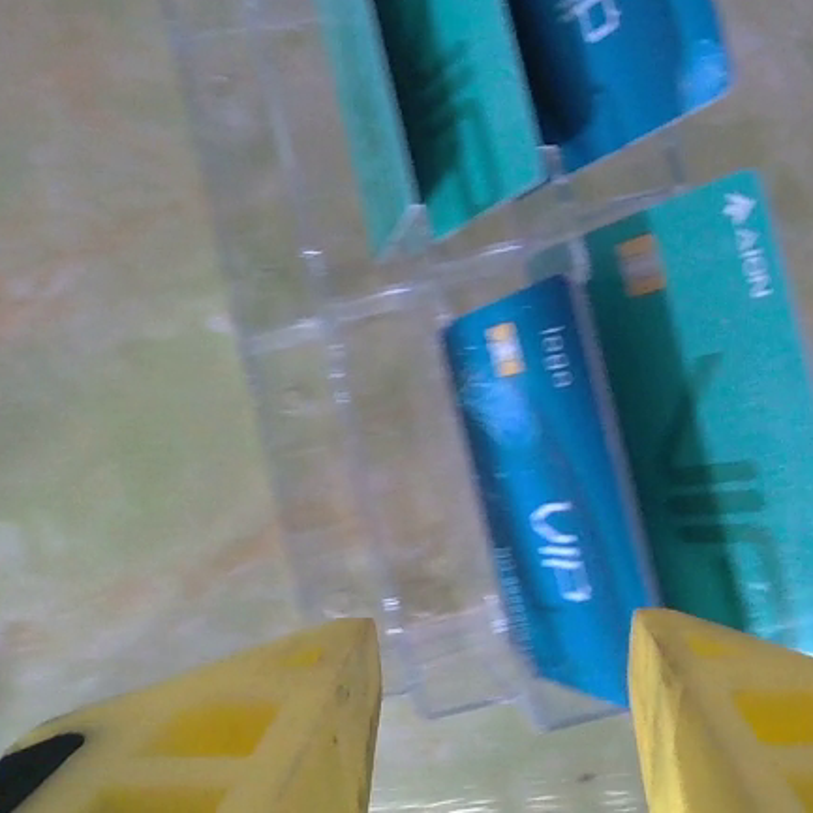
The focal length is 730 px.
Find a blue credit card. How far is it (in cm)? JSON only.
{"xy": [571, 567], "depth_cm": 15.1}
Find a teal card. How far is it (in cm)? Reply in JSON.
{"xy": [718, 410], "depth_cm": 13.4}
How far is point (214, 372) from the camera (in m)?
0.218
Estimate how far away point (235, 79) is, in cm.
22.4
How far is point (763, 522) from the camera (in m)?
0.131
